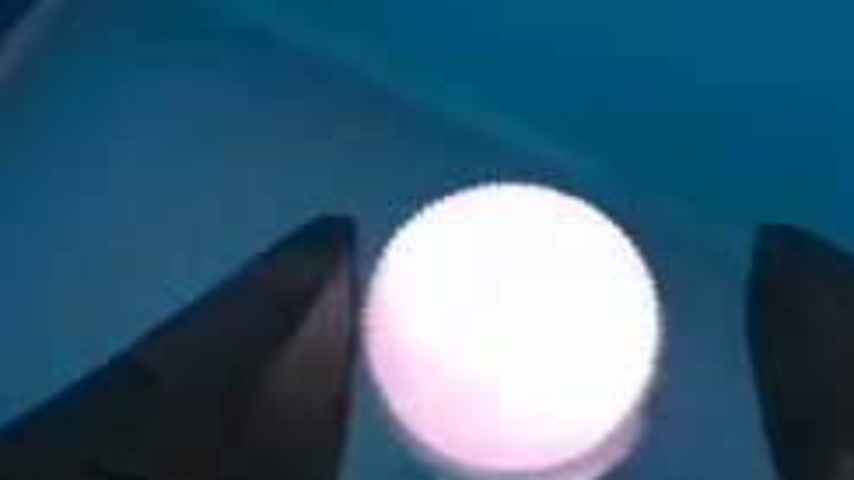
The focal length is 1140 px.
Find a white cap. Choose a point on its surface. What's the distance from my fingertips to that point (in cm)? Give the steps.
Where the fingertips would meet: pixel (561, 280), depth ≈ 11.0 cm
White cap: pixel (509, 292), depth ≈ 10.2 cm
Forward = object depth − fingertip depth = 10.2 − 11.0 = -0.8 cm
Right of the fingertips ≈ -0.5 cm
Down from the fingertips ≈ 0.0 cm
Distance = √(forward² + right² + down²) = √((-0.8)² + (-0.5)² + 0.0²) = 0.9 cm
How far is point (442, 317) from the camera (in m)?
0.10
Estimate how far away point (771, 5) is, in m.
0.13
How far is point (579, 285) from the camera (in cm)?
10.2
